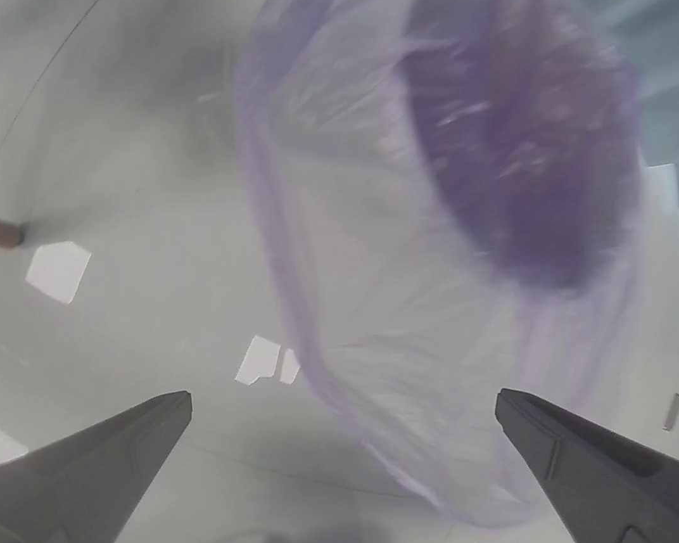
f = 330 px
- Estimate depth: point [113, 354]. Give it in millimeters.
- I'd say 309 millimeters.
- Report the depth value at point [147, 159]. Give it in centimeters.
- The depth is 30.0 centimeters.
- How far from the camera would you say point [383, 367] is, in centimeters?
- I'd say 38.5 centimeters.
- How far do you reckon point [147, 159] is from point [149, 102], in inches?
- Around 2.5 inches.
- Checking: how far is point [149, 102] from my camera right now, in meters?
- I'd say 0.291 meters.
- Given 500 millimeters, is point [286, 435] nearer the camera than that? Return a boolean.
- True
